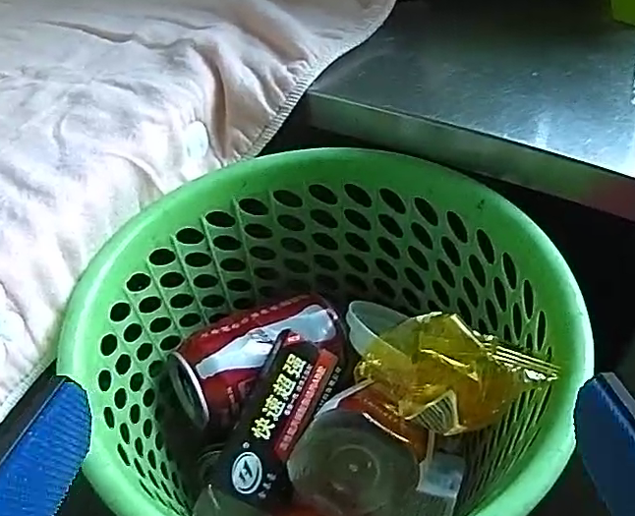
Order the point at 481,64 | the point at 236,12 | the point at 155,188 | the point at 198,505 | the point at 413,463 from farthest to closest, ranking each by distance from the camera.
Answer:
the point at 236,12, the point at 481,64, the point at 155,188, the point at 198,505, the point at 413,463

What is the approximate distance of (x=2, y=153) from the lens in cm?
34.3

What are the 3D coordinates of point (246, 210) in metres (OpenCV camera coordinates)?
(-0.046, -0.030, 0.390)

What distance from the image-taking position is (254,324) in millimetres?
386

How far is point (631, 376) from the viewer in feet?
1.34

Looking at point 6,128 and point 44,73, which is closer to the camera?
point 6,128

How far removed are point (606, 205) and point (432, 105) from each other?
12.6 cm

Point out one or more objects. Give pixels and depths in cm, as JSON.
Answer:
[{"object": "crushed red can", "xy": [257, 344], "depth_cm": 37.3}, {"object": "green basket", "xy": [537, 251], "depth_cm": 31.9}, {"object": "steel counter", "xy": [488, 84], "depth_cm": 38.3}, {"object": "crumpled yellow wrapper", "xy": [448, 364], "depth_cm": 28.0}]

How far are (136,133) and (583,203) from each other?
0.28 m

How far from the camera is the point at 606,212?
0.35m

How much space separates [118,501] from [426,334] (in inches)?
6.42

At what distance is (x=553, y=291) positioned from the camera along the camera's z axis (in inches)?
11.89

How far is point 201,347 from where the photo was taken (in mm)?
366

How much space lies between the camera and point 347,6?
0.44 meters

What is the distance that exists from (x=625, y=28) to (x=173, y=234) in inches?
15.95

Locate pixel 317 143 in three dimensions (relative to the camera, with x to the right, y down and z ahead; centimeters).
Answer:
(0.0, -7.8, 40.5)

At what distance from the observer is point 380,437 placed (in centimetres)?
29.2
